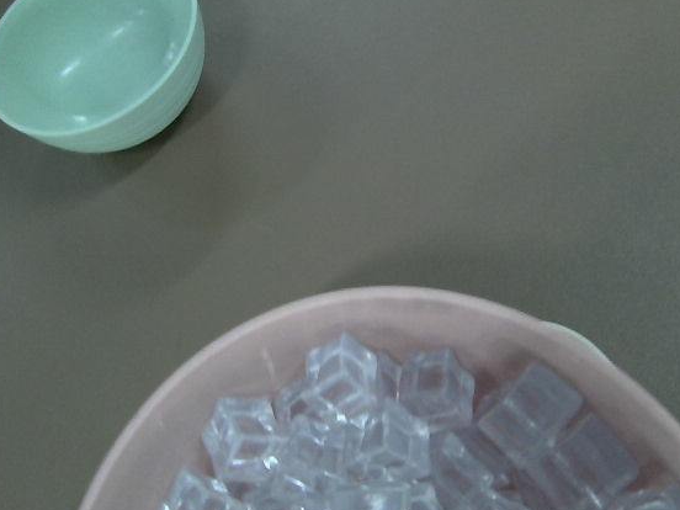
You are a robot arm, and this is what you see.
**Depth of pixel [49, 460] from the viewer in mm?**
291 mm

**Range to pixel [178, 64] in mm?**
298 mm

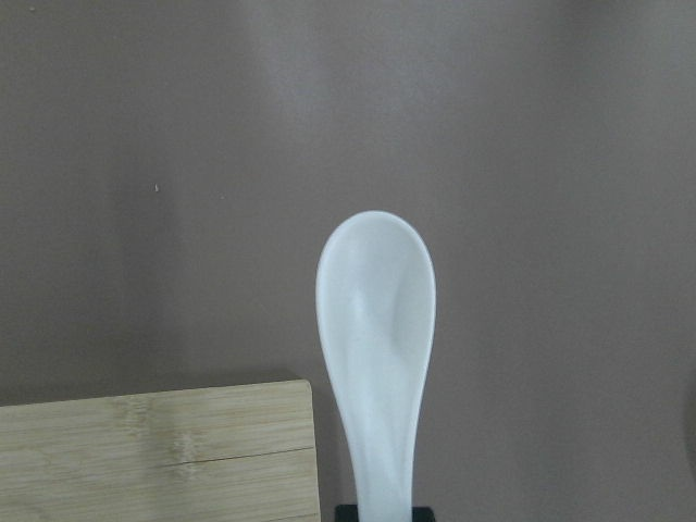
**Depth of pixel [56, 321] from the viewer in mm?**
252 mm

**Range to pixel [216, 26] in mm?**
308 mm

